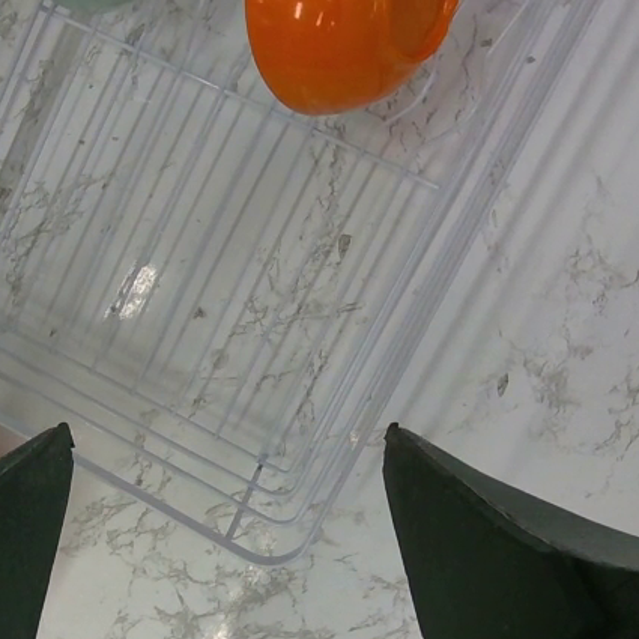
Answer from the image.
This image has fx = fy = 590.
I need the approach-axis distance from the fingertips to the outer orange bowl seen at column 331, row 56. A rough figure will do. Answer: About 0.20 m
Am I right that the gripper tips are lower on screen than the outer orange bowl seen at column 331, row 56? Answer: Yes
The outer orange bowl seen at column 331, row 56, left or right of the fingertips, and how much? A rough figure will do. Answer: Right: 0.05 m
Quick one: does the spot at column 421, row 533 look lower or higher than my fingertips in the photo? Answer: Lower
